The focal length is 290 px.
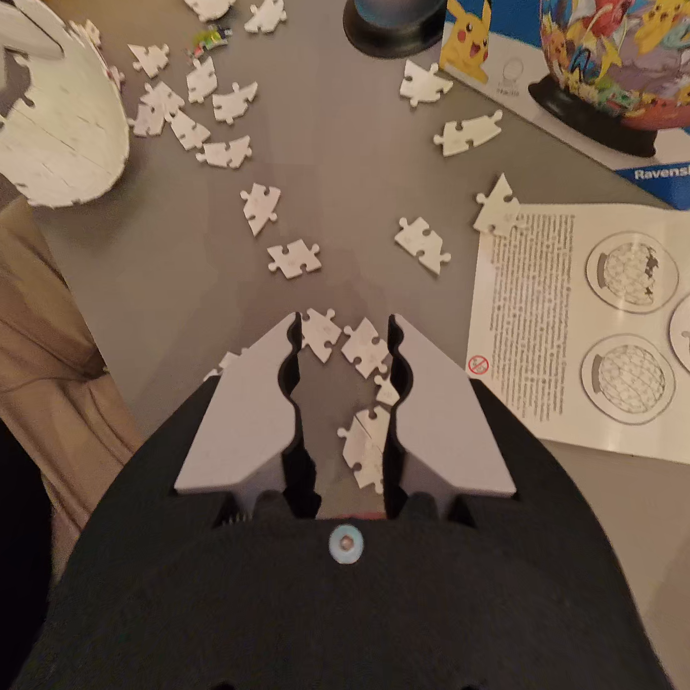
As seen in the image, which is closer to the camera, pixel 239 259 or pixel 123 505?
pixel 123 505

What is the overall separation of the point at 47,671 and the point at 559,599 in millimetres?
73

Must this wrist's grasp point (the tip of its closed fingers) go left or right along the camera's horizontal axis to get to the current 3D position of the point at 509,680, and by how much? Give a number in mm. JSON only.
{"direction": "right", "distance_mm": 20}

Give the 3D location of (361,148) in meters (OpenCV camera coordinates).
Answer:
(0.013, -0.149, 0.219)

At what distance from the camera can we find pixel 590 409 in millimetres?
168

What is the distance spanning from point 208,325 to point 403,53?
0.255m

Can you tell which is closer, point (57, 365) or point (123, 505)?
point (123, 505)

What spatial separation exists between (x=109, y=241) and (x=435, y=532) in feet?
1.022

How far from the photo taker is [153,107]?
25.4 cm

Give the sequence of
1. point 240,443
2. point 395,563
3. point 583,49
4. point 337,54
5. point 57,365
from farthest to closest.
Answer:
point 57,365, point 337,54, point 583,49, point 240,443, point 395,563

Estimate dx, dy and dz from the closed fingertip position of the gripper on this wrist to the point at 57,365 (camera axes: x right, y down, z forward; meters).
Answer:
(-0.310, 0.037, 0.159)

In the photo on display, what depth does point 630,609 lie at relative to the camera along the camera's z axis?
46 millimetres

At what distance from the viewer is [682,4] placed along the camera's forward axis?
0.391 feet

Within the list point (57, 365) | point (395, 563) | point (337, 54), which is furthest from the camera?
point (57, 365)

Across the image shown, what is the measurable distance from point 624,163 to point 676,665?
0.274 metres

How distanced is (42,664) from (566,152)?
29.8cm

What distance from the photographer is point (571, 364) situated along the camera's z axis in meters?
0.174

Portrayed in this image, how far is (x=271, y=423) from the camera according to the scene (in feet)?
0.251

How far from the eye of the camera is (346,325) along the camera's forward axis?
0.201 meters

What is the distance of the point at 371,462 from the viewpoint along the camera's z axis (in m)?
0.182

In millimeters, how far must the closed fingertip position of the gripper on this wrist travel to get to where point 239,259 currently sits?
118

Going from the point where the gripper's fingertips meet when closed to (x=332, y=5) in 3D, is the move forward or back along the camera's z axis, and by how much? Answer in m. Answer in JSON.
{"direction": "forward", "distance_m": 0.089}

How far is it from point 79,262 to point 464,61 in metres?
0.335

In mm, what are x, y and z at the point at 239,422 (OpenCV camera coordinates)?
(-28, 21, 77)

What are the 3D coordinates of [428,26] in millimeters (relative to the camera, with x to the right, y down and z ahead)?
(62, -236, 214)

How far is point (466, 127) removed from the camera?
20.4cm

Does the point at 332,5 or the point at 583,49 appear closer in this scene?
the point at 583,49
